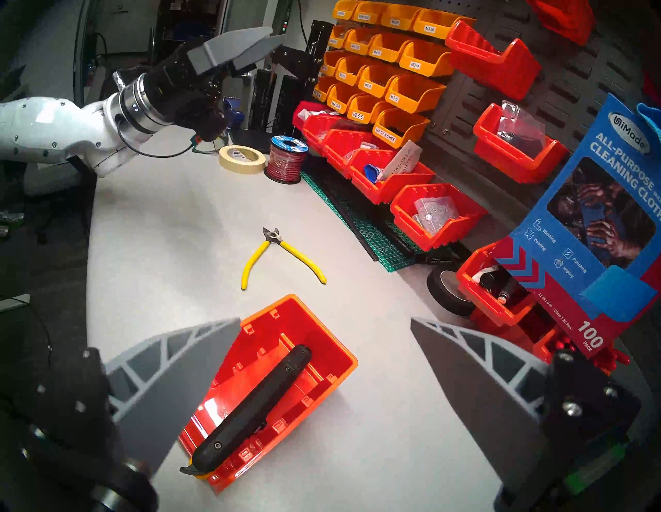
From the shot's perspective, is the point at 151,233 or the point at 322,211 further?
the point at 322,211

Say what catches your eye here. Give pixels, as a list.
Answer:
- red wire spool (286,159)

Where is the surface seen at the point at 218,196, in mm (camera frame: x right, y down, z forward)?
(-219, -118, 498)

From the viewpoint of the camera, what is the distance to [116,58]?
9.355 feet

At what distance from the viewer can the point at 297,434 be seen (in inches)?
9.38

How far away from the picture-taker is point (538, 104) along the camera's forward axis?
352 millimetres

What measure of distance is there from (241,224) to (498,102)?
53.3cm

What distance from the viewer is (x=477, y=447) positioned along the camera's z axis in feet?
0.888

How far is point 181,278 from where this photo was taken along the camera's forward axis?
333 millimetres

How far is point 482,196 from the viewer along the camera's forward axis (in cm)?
47.5

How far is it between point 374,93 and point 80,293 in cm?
145.8

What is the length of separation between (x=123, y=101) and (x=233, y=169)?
325 millimetres

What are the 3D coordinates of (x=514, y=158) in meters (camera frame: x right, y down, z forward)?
(0.241, -0.122, 0.287)

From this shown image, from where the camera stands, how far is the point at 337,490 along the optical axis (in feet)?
0.681

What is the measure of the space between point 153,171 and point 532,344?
775mm

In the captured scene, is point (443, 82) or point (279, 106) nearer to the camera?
point (443, 82)

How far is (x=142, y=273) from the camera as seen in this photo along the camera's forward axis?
31.8cm

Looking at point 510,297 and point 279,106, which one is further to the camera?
point 279,106
